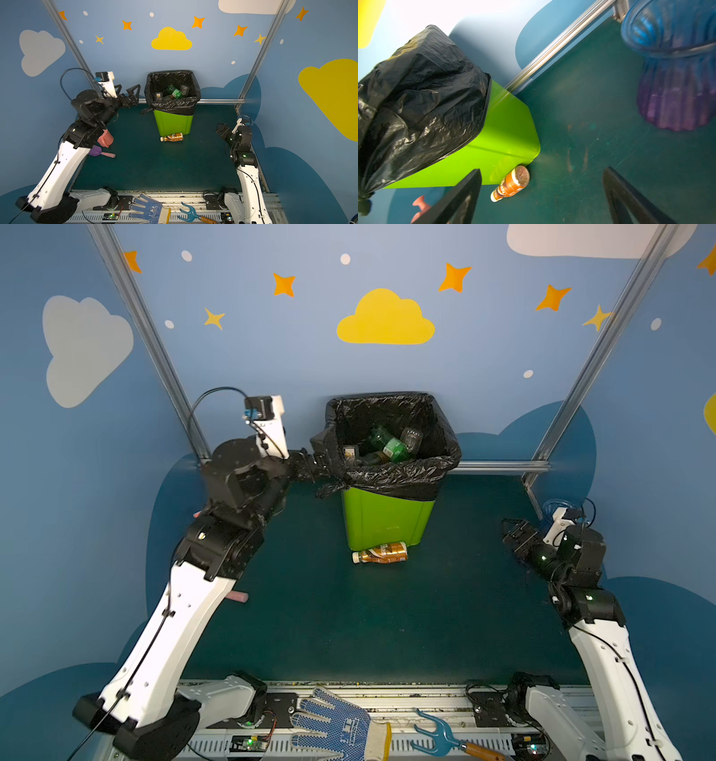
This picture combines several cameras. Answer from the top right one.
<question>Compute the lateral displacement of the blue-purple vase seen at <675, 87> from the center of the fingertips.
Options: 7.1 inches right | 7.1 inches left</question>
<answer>7.1 inches right</answer>
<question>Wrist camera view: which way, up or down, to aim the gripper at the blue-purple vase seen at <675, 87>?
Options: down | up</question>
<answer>up</answer>
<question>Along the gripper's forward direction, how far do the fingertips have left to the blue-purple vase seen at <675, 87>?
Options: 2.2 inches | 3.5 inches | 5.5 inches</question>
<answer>3.5 inches</answer>
